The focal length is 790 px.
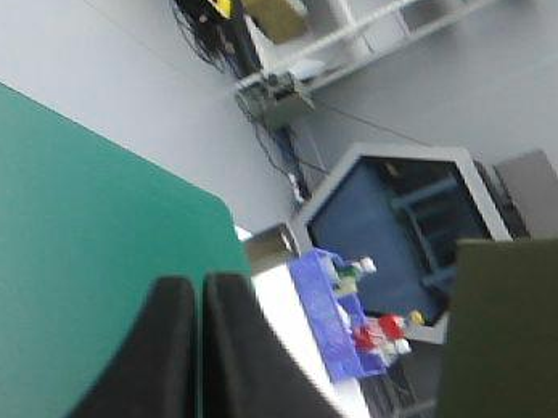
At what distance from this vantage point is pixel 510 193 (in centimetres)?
415.6

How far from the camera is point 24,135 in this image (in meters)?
0.68

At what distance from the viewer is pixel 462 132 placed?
431.6cm

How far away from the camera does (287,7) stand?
4.35 m

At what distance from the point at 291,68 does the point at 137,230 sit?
3.76 metres

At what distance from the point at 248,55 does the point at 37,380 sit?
13.096ft

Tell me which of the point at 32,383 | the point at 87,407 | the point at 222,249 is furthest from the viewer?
the point at 222,249

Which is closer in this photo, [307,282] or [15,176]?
[15,176]

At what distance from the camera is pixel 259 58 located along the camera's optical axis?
4.41 meters

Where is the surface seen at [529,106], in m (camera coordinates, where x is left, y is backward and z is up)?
(-1.277, -4.231, 0.533)

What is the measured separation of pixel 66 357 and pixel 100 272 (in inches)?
4.35

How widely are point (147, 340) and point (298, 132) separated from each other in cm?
461.2

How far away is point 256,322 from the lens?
0.10 m

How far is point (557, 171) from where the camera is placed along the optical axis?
4183 mm

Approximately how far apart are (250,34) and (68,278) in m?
3.81

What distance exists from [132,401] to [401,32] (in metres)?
4.43

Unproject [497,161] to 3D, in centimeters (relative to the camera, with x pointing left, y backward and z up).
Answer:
(-111.6, -425.4, 25.3)

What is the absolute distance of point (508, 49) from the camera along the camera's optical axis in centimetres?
427.1

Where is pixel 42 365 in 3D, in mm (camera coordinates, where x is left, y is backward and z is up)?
(171, -579, -114)

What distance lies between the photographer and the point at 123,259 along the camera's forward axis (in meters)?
0.75

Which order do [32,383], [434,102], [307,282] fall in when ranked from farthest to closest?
[434,102] → [307,282] → [32,383]

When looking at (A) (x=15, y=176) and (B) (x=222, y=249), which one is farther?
(B) (x=222, y=249)

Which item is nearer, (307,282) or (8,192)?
(8,192)
